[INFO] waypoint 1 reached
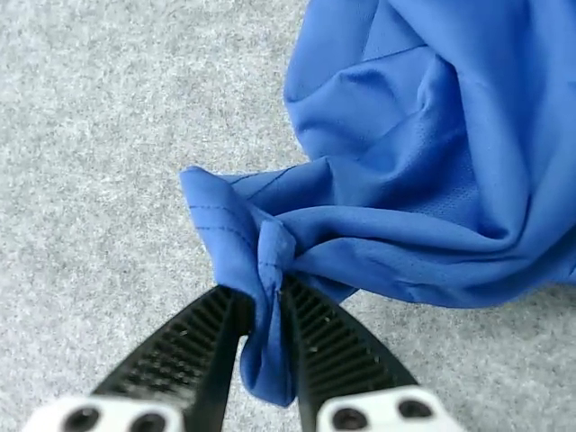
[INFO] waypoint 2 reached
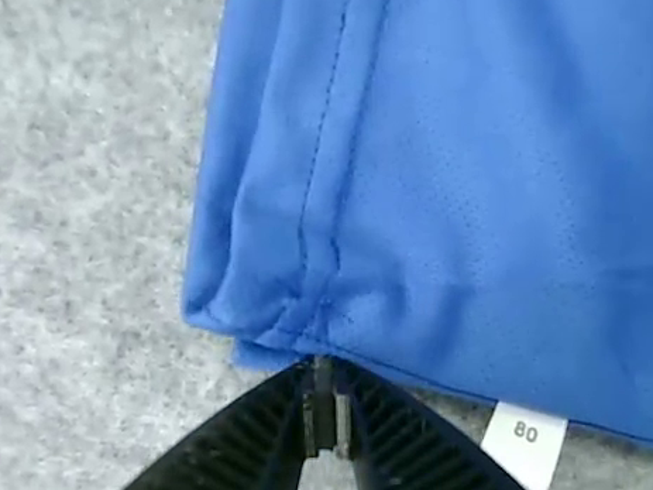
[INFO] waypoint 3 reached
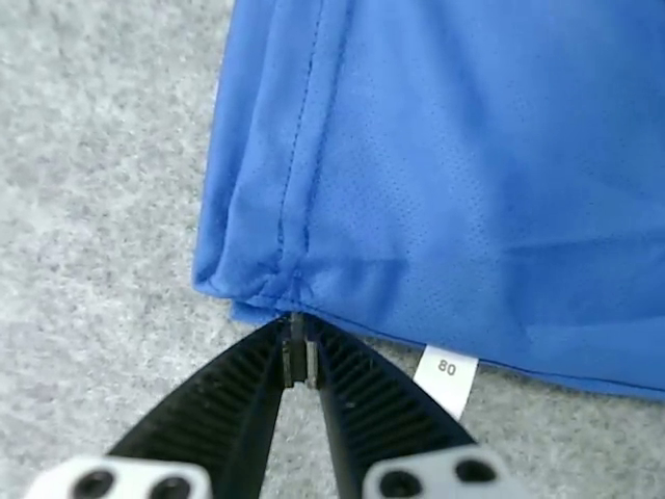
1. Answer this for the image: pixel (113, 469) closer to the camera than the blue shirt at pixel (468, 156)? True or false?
true
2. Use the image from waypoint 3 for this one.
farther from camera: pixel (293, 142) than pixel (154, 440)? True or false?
true
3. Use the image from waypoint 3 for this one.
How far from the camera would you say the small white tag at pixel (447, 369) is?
13.3cm
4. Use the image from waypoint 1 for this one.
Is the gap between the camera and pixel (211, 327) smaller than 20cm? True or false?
true
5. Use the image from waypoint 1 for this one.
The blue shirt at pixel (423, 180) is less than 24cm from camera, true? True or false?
true
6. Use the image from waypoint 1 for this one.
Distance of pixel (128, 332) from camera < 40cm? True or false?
true
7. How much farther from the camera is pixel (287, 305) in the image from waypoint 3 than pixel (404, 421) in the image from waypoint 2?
2.1cm
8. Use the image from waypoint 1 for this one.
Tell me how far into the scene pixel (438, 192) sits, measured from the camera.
15.2cm
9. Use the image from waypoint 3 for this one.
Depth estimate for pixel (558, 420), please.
13.9cm
